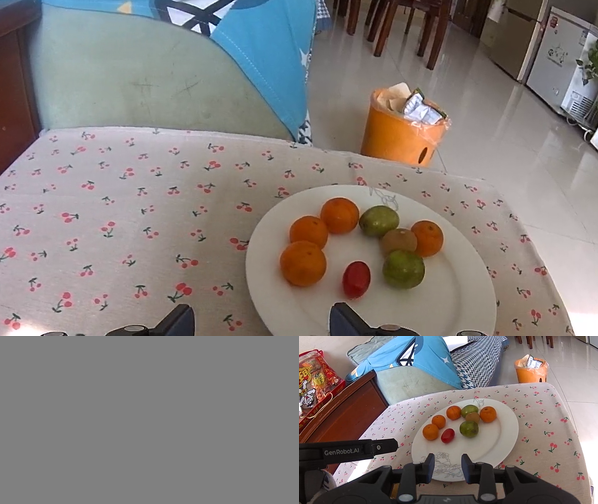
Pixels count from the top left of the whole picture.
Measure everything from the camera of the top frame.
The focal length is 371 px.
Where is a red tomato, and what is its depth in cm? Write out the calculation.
Position in the image: (355, 279)
Endpoints: (356, 260), (356, 298)
Apparent size = 298 - 260 = 38 px
Real size: about 2.8 cm
Distance = focal length * real size / apparent size = 371 * 2.8 / 38 = 27.3 cm
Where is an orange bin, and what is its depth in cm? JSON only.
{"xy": [403, 130], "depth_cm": 74.3}
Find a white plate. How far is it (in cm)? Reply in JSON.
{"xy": [450, 315], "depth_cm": 25.5}
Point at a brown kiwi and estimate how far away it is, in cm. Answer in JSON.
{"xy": [399, 239], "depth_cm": 28.1}
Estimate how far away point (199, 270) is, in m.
0.274
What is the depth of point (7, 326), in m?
0.207
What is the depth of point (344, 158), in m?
0.405
